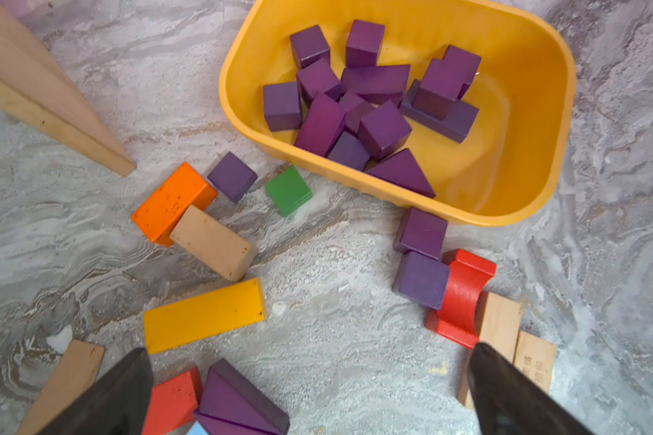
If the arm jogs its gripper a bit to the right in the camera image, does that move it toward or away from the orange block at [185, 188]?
away from
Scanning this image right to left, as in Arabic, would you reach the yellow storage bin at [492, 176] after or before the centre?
before
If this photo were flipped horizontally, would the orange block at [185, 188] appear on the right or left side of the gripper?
right
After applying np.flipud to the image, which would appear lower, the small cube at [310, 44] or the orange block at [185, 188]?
the small cube
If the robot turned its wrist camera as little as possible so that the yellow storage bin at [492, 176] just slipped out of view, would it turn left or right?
left
